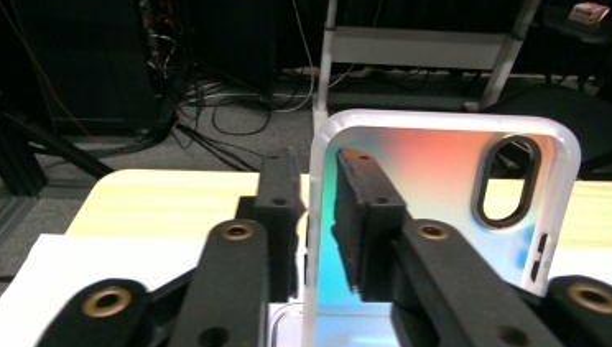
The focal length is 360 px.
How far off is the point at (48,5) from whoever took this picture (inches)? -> That's 41 inches.
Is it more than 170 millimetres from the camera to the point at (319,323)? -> No
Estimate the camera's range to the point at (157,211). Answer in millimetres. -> It's about 275 millimetres away.
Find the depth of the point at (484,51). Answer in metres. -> The camera is 1.47 metres from the point at (484,51).
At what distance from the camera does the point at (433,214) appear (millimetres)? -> It's roughly 105 millimetres from the lens.
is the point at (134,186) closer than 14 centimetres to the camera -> No
